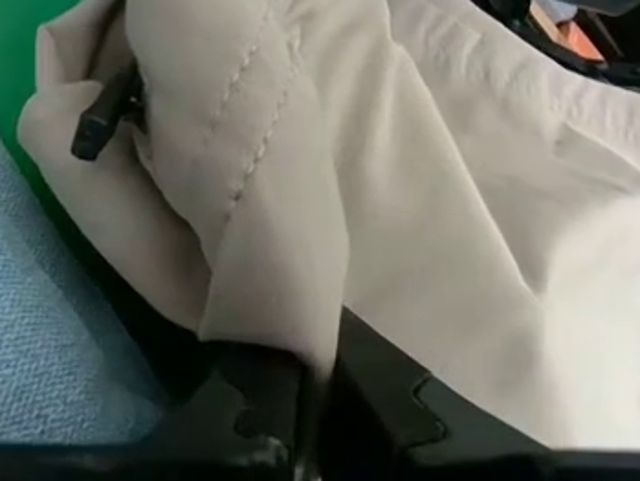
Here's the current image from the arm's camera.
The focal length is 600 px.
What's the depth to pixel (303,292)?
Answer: 88 millimeters.
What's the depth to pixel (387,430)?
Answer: 63 millimeters.
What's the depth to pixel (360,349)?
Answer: 83 millimeters.
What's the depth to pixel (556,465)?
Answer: 37 millimeters.
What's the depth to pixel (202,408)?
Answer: 64 millimeters.
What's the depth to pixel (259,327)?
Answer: 88 millimeters.
